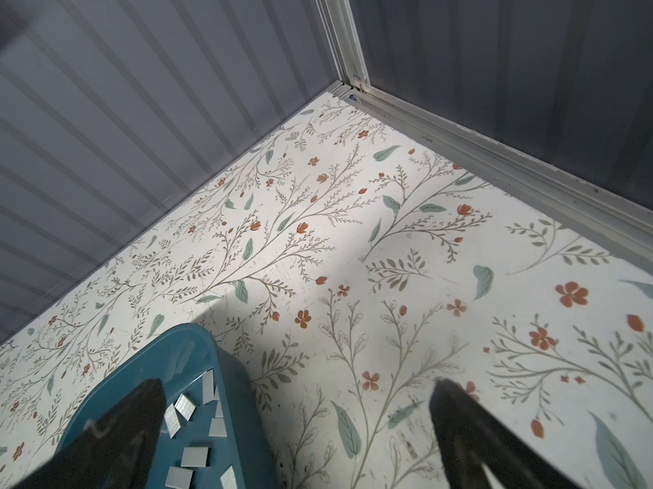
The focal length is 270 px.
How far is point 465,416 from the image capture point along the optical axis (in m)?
0.085

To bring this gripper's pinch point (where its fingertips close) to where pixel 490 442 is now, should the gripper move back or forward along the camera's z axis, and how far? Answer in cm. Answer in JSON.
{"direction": "back", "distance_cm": 1.9}

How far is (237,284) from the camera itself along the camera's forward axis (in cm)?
31.7

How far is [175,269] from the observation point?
377mm

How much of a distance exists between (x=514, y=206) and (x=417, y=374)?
15.5 centimetres

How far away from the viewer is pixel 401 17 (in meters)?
0.347

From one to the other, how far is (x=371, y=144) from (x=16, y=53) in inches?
18.04

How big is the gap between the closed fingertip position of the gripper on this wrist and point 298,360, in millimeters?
156

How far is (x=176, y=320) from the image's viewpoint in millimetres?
324

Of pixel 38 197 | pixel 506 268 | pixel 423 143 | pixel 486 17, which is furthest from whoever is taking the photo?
pixel 38 197

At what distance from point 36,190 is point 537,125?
0.673m

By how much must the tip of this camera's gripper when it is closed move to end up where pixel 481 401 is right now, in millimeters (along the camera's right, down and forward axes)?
(109, 46, 94)

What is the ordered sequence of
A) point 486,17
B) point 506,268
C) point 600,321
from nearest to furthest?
1. point 600,321
2. point 506,268
3. point 486,17

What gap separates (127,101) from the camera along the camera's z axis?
0.381m

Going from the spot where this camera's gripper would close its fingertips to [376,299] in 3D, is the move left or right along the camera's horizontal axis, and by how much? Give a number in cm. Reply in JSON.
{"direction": "right", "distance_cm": 5.3}

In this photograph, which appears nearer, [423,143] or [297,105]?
[423,143]

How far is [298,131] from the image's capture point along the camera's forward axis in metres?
0.442

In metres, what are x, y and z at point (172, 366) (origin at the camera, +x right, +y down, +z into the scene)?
(-0.143, 0.106, 0.244)

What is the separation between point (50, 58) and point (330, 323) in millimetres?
470

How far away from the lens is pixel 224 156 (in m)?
0.502

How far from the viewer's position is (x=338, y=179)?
0.346 m

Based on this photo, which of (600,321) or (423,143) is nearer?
(600,321)

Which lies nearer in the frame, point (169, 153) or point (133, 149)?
point (133, 149)

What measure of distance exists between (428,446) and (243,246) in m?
0.267

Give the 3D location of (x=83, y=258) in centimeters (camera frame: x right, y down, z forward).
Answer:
(-46.7, 2.6, 48.3)

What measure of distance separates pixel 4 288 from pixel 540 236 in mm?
787

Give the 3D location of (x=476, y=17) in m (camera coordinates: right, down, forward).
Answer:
(0.140, -0.200, 0.269)
